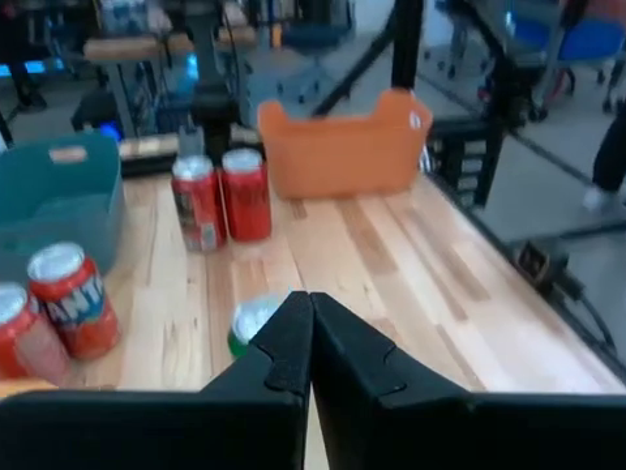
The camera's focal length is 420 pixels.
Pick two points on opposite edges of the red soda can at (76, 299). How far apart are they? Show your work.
Actual size ≈ 13.2 cm
Edge pixels: (45, 249), (108, 350)
Size in the image = √((108 - 45)² + (350 - 249)²) = 119 px
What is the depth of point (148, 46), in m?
1.99
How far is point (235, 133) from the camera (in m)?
0.84
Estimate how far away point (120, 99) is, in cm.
224.4
